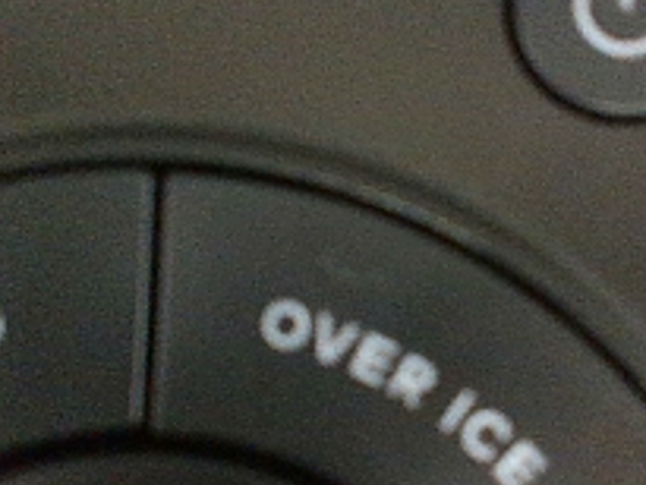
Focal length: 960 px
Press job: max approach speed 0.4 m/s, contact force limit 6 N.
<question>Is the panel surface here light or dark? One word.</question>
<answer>Dark</answer>
<question>What's the z-distance of the round power button at (622, 4) from the camera in m? A rough figure will do. Tell me briefly.</question>
<answer>About 0.05 m from the camera.</answer>
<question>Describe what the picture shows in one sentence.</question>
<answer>A blurry close-up of a dark control panel with a curved button labeled OVER ICE and part of another button with a white symbol at the top right.</answer>
<question>How far from point (603, 168) is the round power button at (622, 4) in m? A rough figure will do. Tell me briefly.</question>
<answer>Roughly 0.01 m in a straight line.</answer>
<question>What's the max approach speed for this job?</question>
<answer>0.4 m/s</answer>
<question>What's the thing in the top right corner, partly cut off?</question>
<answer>rounded button with a white symbol</answer>
